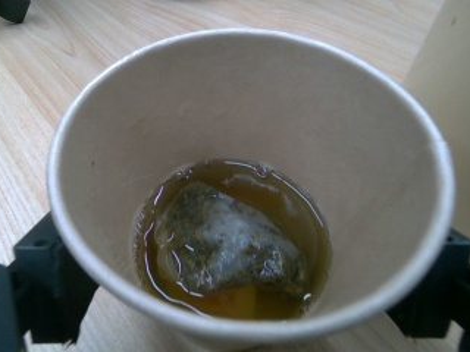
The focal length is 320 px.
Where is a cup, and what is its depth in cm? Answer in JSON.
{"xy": [257, 96], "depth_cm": 7.8}
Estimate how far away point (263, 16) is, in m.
0.250
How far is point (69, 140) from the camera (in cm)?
5.6
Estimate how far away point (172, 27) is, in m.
0.245
